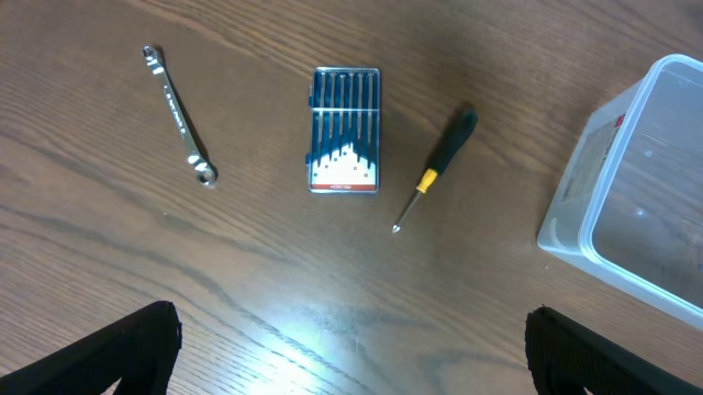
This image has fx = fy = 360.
If the black-and-yellow screwdriver at (x=459, y=130) were nudged slightly to the left from the camera's view, would the black-and-yellow screwdriver at (x=459, y=130) and the silver wrench at (x=205, y=171) end up further apart or closer together? closer together
Reading the scene right to left like a line of text, which comes first, the silver wrench at (x=205, y=171) or the black-and-yellow screwdriver at (x=459, y=130)? the black-and-yellow screwdriver
